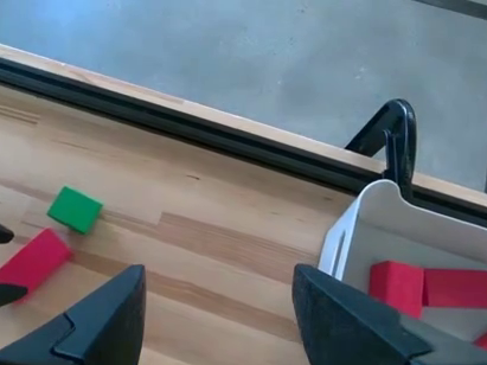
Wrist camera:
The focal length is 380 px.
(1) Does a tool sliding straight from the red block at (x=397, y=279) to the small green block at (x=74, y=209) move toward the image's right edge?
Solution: no
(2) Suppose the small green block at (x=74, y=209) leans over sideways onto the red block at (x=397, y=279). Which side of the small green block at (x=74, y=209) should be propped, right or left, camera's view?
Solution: right
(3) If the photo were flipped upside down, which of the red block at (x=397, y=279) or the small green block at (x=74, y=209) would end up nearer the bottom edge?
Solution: the small green block
